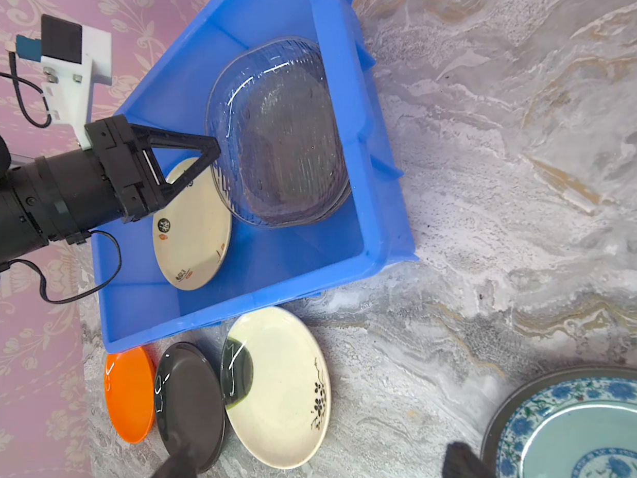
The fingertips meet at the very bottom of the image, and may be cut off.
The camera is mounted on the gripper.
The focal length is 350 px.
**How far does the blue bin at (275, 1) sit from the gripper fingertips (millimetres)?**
Something like 327 millimetres.

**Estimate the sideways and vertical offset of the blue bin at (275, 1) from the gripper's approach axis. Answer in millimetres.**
The in-plane displacement from the gripper axis to the blue bin at (275, 1) amounts to 36 millimetres left and 144 millimetres up.

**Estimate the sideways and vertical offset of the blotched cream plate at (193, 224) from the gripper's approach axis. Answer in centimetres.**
The sideways and vertical offset from the gripper's axis to the blotched cream plate at (193, 224) is 15.9 centimetres left and 6.5 centimetres down.

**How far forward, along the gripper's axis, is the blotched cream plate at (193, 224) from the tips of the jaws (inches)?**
The blotched cream plate at (193, 224) is 14.0 inches ahead.

